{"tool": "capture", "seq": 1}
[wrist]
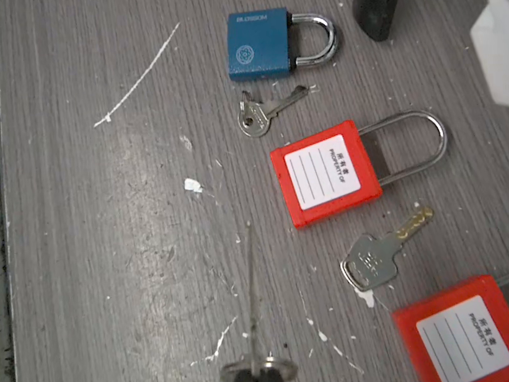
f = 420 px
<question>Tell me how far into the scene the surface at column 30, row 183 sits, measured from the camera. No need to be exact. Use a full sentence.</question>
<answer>The depth at the surface at column 30, row 183 is 26 centimeters.</answer>
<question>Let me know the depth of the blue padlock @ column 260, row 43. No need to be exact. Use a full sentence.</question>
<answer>Judging by eye, the blue padlock @ column 260, row 43 is 23 centimeters from the camera.</answer>
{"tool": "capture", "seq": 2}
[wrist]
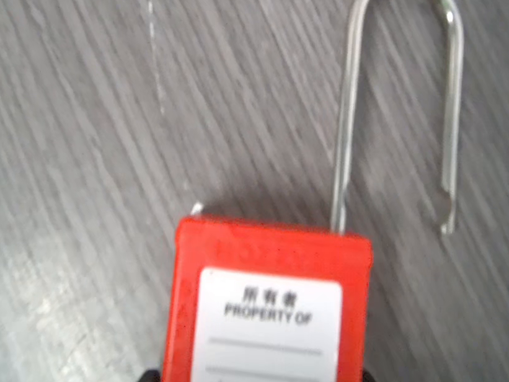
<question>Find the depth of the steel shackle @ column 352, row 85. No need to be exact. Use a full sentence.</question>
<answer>The steel shackle @ column 352, row 85 appears at a camera distance of 10 centimeters.</answer>
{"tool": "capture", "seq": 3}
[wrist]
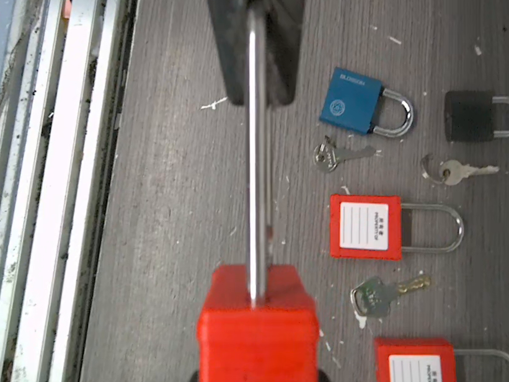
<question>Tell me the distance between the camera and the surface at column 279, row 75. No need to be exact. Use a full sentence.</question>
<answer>The distance between the camera and the surface at column 279, row 75 comes out to 8 centimeters.</answer>
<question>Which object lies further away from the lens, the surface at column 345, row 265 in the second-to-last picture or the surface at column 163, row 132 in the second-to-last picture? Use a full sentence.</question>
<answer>Of the pair the surface at column 345, row 265 in the second-to-last picture and the surface at column 163, row 132 in the second-to-last picture, the one farther out is the surface at column 163, row 132 in the second-to-last picture.</answer>
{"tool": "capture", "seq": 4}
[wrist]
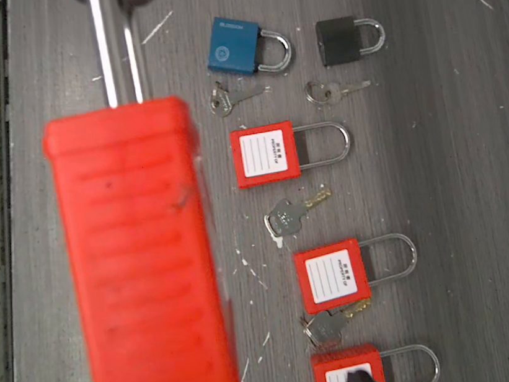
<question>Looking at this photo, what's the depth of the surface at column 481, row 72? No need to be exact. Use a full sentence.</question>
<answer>Along the camera's viewing axis, the surface at column 481, row 72 is 32 centimeters out.</answer>
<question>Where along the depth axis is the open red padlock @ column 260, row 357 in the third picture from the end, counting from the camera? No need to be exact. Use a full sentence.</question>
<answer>The photo places the open red padlock @ column 260, row 357 in the third picture from the end at a depth of 8 centimeters.</answer>
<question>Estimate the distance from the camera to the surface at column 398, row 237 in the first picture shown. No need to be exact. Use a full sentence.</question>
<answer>In camera coordinates, the surface at column 398, row 237 in the first picture shown has a depth of 21 centimeters.</answer>
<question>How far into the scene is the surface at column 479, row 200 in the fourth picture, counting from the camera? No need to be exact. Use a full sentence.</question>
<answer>The surface at column 479, row 200 in the fourth picture appears at a camera distance of 31 centimeters.</answer>
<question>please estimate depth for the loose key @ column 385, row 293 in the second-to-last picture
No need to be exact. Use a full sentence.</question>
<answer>From where the picture was taken, the loose key @ column 385, row 293 in the second-to-last picture is about 29 centimeters away.</answer>
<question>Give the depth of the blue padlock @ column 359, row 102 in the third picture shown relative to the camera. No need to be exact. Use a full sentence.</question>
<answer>The distance between the lens and the blue padlock @ column 359, row 102 in the third picture shown is 28 centimeters.</answer>
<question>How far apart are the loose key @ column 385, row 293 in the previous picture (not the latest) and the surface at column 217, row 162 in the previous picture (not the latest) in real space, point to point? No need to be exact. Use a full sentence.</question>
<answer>distance from the loose key @ column 385, row 293 in the previous picture (not the latest) to the surface at column 217, row 162 in the previous picture (not the latest) is roughly 14 centimeters</answer>
